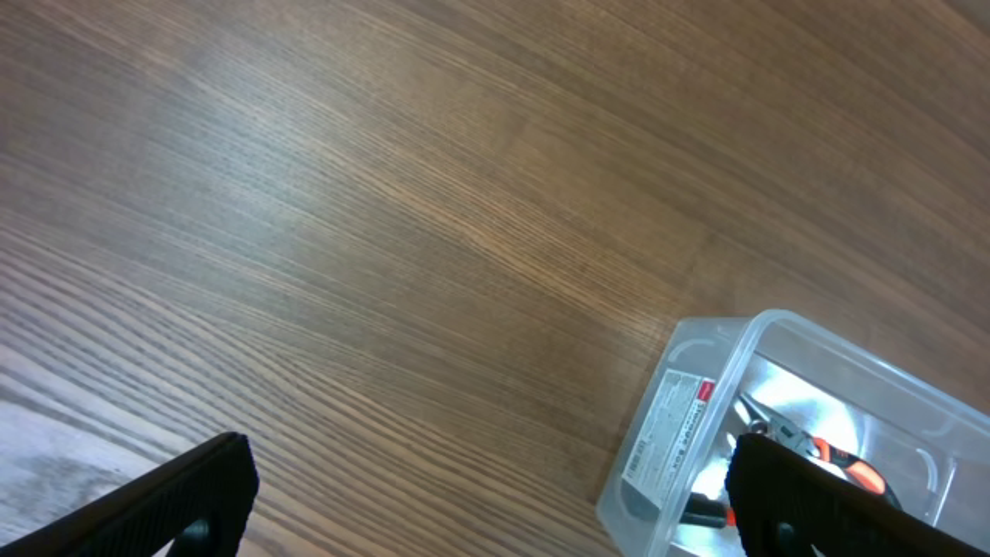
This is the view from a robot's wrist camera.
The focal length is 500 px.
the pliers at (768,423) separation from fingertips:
37.0 centimeters
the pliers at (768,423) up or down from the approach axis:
down
